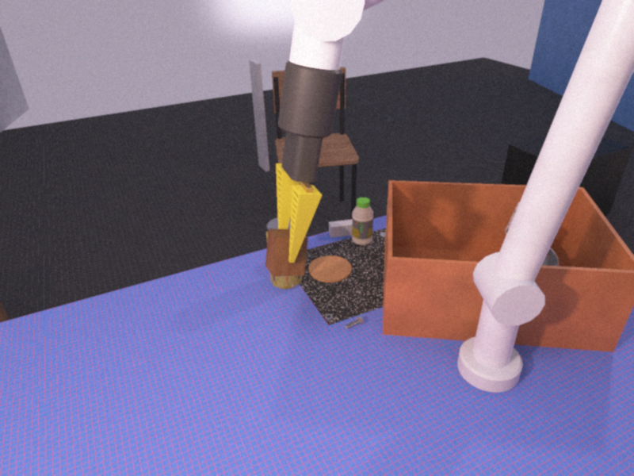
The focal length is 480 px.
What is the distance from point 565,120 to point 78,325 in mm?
891

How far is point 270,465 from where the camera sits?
0.67 meters

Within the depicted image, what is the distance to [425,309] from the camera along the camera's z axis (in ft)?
2.75

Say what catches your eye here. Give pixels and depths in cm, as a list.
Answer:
- block (282,255): 63.3 cm
- bottle (362,222): 110.8 cm
- coaster (330,269): 105.4 cm

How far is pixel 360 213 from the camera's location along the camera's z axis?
1.10 meters

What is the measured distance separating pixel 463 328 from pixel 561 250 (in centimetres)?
38.6

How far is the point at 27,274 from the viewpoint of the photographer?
2546 mm

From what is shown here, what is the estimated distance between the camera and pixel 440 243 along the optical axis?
3.624 ft

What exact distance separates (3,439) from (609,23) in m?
0.96

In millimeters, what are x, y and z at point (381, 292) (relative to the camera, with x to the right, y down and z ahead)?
(133, 112, 989)

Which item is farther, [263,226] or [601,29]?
[263,226]

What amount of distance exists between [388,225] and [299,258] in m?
0.29

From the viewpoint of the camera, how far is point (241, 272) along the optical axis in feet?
3.47

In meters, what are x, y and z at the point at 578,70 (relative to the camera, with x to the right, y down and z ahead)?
(0.299, -0.192, 0.548)

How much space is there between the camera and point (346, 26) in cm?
50.2

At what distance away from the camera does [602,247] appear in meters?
0.88

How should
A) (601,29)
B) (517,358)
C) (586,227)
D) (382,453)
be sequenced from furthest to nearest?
(586,227)
(517,358)
(382,453)
(601,29)

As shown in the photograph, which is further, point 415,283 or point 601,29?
point 415,283
